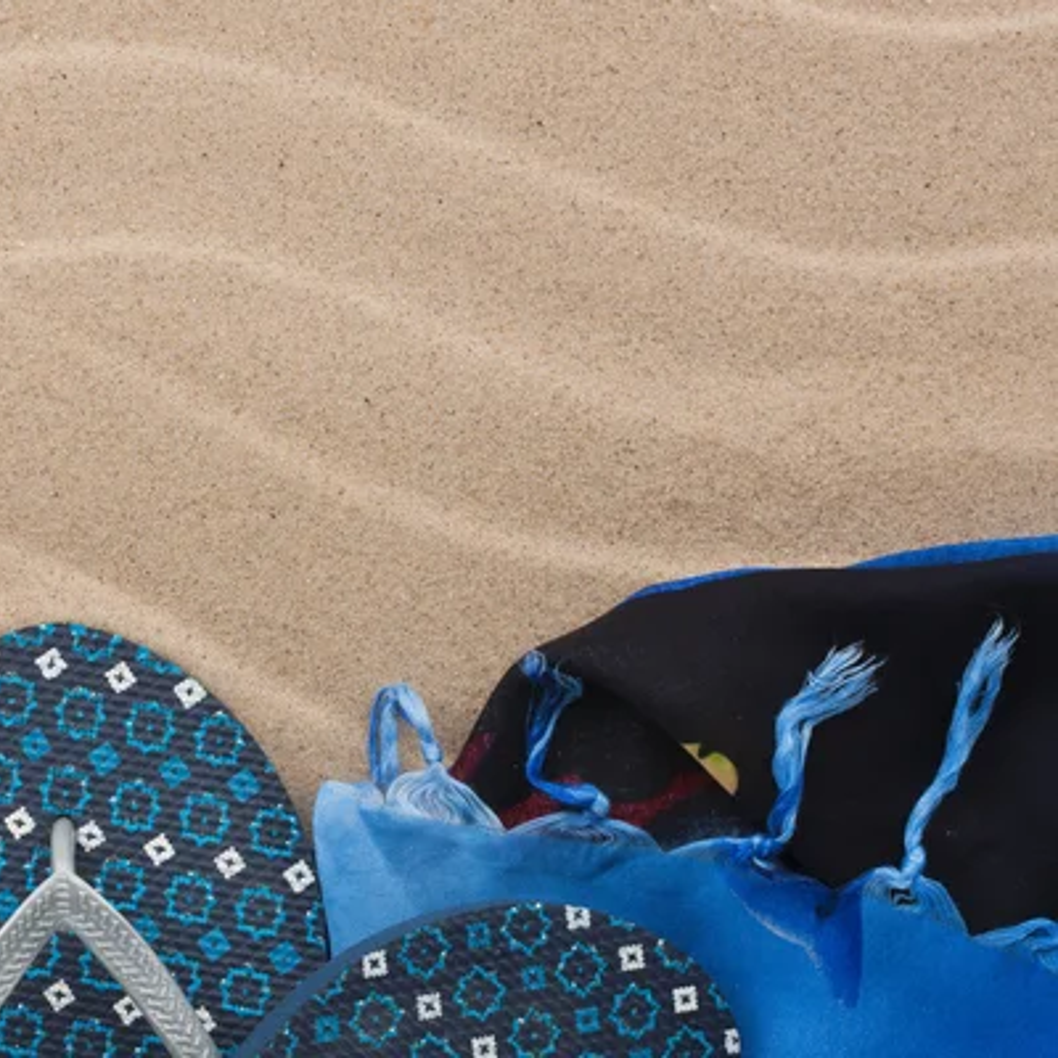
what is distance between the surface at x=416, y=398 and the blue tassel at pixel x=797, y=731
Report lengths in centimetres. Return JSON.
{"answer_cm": 12.3}
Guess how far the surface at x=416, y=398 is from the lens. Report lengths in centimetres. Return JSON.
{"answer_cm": 64.4}
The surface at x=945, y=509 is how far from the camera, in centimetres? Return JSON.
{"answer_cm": 64.4}
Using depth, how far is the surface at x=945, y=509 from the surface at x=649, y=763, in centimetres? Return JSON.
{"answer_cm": 9.8}
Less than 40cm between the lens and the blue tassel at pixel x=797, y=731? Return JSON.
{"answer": false}
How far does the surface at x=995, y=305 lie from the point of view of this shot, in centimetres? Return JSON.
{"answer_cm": 64.5}
